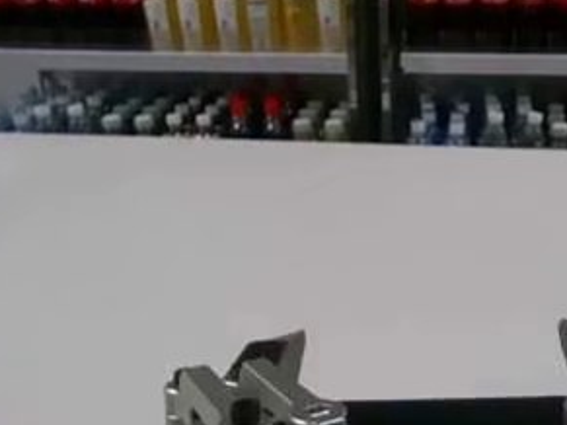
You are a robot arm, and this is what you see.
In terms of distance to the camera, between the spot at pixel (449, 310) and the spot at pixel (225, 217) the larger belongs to the spot at pixel (225, 217).
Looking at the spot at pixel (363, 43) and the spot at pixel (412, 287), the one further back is the spot at pixel (363, 43).
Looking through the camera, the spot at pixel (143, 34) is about 1.46 metres away.
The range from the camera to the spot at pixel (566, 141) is 1.27 metres.
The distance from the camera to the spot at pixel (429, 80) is 1.52 metres.
